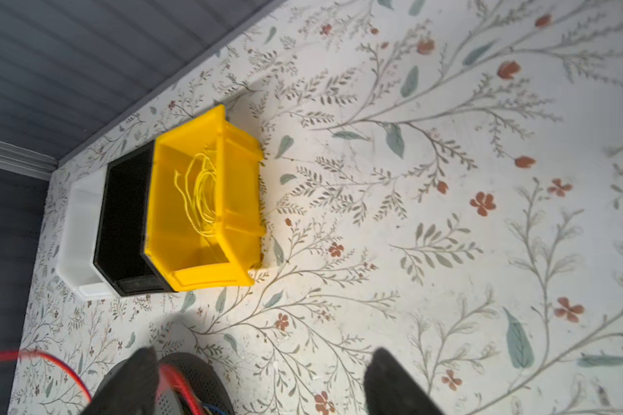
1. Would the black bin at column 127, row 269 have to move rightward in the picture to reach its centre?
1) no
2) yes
2) yes
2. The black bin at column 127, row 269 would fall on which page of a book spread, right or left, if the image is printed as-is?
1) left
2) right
1) left
